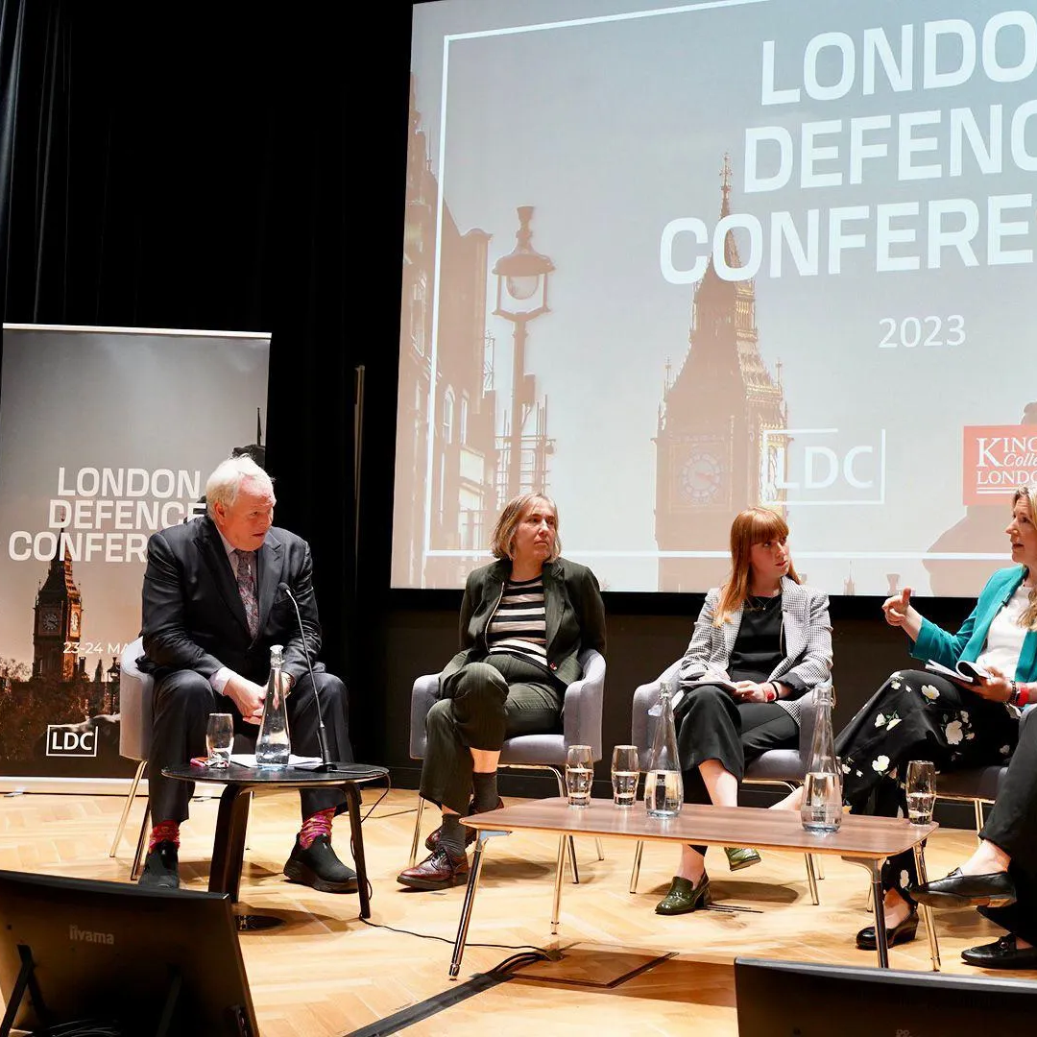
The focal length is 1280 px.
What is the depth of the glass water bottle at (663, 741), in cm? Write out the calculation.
Opposite edges: (663, 682), (663, 817)
True size ≈ 31.5 cm
Size in pixels = 817 - 682 = 135 px
Distance from the camera = focal length · true size / size in pixels = 1280 · 31.5 / 135 = 298.7 cm
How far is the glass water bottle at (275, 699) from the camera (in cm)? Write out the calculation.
Opposite edges: (273, 645), (272, 766)
True size ≈ 30.5 cm
Size in pixels = √((273 - 272)² + (766 - 645)²) = 121 px
Distance from the camera = focal length · true size / size in pixels = 1280 · 30.5 / 121 = 322.6 cm
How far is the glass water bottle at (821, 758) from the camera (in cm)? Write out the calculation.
Opposite edges: (821, 684), (821, 833)
True size ≈ 31.8 cm
Size in pixels = 833 - 684 = 149 px
Distance from the camera = focal length · true size / size in pixels = 1280 · 31.8 / 149 = 273.2 cm
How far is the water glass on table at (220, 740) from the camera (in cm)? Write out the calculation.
Opposite edges: (219, 713), (219, 768)
True size ≈ 13.7 cm
Size in pixels = 768 - 713 = 55 px
Distance from the camera = focal length · true size / size in pixels = 1280 · 13.7 / 55 = 318.8 cm
